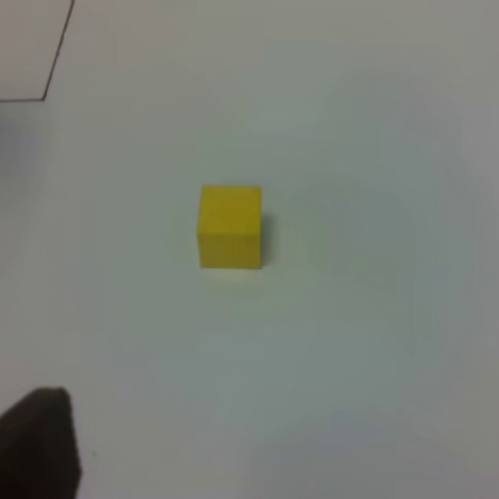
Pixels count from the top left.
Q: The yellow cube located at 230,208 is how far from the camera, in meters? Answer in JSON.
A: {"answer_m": 0.397}
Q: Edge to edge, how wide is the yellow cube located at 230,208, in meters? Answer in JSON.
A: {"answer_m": 0.039}
